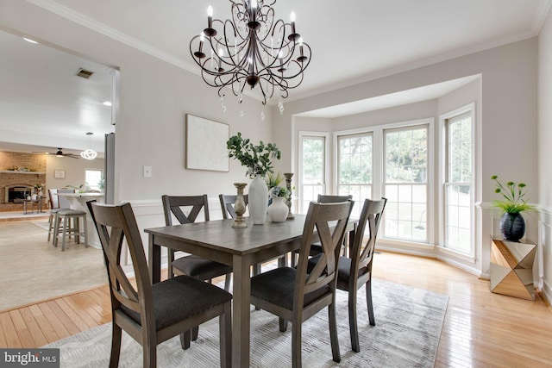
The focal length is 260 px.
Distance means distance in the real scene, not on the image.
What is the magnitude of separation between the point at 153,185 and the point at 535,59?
440cm

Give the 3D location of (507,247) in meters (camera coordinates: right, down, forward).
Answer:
(2.29, 0.63, 2.55)

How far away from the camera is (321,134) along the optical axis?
4805 mm

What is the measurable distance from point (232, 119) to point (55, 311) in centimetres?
307

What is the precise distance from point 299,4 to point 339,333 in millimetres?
2731

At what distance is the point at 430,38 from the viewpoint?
2822 mm

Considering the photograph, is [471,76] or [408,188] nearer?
[471,76]

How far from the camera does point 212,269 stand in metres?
1.88

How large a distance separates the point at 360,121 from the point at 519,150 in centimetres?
222

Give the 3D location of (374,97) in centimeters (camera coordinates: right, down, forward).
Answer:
(145, -127, 379)

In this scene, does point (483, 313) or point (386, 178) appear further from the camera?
point (386, 178)

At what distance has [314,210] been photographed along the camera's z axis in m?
1.27

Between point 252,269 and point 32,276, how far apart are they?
2.64m

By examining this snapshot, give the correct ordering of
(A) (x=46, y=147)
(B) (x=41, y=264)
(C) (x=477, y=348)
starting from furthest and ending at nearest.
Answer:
(A) (x=46, y=147)
(B) (x=41, y=264)
(C) (x=477, y=348)

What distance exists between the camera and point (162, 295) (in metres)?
1.30

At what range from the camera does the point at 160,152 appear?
3.15 meters

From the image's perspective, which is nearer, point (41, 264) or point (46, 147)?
point (41, 264)

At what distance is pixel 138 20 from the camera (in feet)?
8.30

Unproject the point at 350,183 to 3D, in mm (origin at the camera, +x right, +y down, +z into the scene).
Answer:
(1347, -16, 4645)

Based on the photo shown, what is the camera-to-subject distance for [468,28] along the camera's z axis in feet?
8.68

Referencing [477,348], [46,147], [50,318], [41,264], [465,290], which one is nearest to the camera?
[477,348]

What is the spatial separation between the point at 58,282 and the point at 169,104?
2.37m

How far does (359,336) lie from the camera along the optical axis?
1.83m
